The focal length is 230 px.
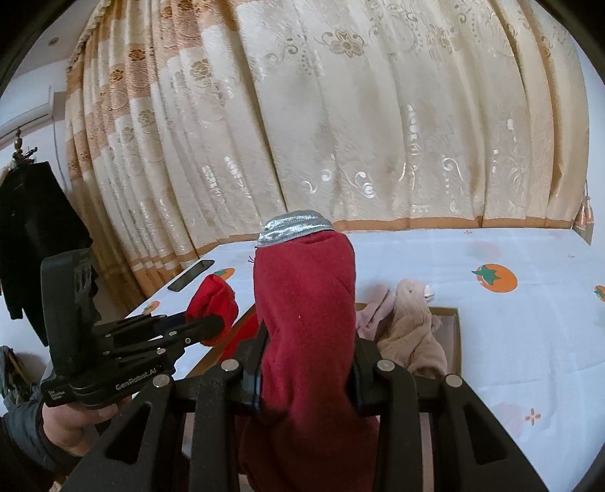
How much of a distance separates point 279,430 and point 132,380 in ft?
0.36

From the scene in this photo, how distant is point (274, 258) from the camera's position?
109mm

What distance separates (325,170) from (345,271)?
1.597 feet

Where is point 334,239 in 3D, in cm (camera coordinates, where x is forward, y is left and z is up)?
(11.3, -1.4, 1.1)

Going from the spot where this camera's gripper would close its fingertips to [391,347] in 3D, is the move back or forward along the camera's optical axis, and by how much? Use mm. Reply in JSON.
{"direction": "forward", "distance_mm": 60}

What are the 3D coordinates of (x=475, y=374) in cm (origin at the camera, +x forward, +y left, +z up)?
(18.0, -18.5, -12.3)

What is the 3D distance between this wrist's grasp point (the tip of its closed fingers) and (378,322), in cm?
12.8

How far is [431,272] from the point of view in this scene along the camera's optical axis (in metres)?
0.36

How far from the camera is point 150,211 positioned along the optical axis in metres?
0.80

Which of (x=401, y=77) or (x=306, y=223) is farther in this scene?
(x=401, y=77)

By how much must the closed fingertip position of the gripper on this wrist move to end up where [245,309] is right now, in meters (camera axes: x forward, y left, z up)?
(0.289, 0.113, -0.053)

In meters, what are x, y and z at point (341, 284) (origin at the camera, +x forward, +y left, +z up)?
(0.096, -0.015, -0.010)

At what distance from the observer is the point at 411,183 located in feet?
1.53

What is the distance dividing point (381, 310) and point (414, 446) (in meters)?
0.20

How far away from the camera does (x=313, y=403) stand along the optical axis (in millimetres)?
65

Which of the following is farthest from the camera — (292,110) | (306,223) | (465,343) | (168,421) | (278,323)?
(292,110)

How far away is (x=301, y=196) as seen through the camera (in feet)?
1.95

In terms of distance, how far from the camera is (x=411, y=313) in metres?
0.21

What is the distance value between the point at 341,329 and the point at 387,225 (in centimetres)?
51.9

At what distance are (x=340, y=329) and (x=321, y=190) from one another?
52.5cm

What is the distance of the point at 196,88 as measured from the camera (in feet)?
1.59

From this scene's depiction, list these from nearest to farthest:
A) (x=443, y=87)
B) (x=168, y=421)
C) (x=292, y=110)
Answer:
(x=168, y=421)
(x=443, y=87)
(x=292, y=110)

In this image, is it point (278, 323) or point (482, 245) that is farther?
point (482, 245)

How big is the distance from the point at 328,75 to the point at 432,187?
339 mm

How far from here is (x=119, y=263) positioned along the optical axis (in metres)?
1.20

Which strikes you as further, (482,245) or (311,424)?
(482,245)

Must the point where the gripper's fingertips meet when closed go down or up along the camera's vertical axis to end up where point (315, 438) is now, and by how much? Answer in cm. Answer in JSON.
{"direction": "down", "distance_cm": 2.1}
